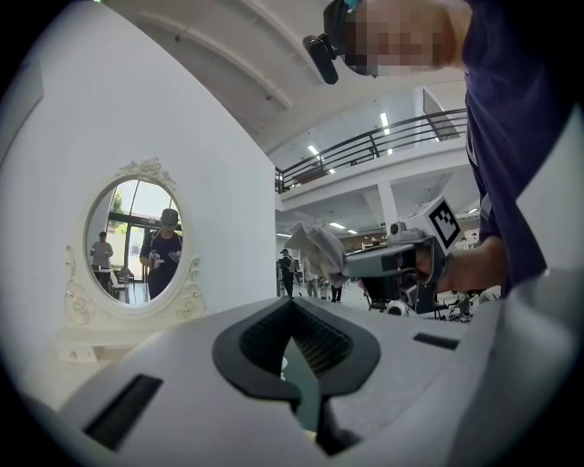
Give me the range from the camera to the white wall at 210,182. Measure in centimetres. About 76.6 cm from the camera.
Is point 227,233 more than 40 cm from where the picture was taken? Yes
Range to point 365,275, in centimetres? Estimated at 14.8 cm.
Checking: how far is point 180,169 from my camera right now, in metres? It's about 0.616 m away.
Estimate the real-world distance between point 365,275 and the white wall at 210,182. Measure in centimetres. 91.9 cm
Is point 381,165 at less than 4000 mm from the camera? Yes
